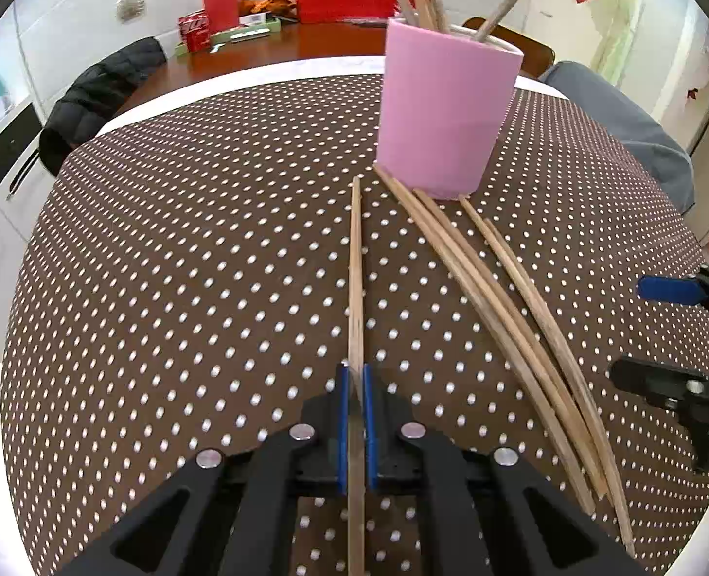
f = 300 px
[request] The dotted brown tablecloth at 180,263 is how far from the camera? In cm, please. No need to be exact.
[reply] 14 cm
[request] does the camera sit more than 21 cm from the point at 500,60
[reply] no
[request] i need the depth for the single chopstick at 356,272
In cm, please. No need to be exact.
[reply] 14 cm
[request] Is it the case that the wooden table at 273,50 is closer to the camera than the pink cup at 442,113?
[reply] no
[request] How much deeper does the point at 172,170 sit in the image than the point at 376,508? In cm, please. No need to be exact.
[reply] 10 cm
[request] Please compare the point at 265,422 and the point at 489,347 and say which is nearer to the camera.
[reply] the point at 265,422
[request] I want to know how far the dotted brown tablecloth at 180,263 is from the single chopstick at 356,272. In cm, please. No need to be exact.
[reply] 10 cm
